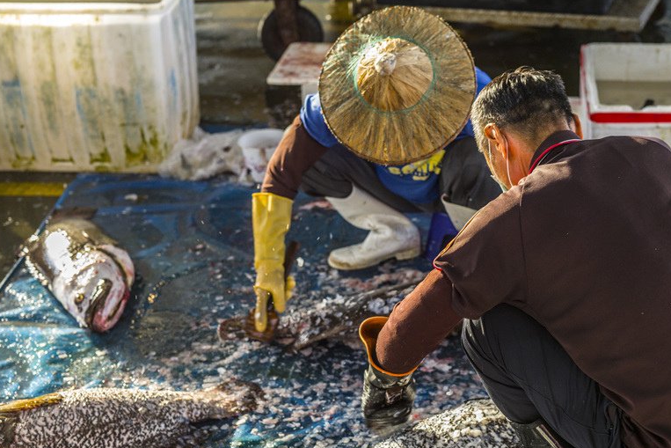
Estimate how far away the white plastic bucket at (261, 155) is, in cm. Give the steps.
Opposite edges: (278, 128), (254, 182)
Actual size ≈ 29.9 cm
Size in the image = sqrt((278 - 254)^2 + (182 - 128)^2) = 59 px
Focal length ≈ 860 px
Depth = focal length * actual size / size in the image = 860 * 29.9 / 59 = 435.8 cm
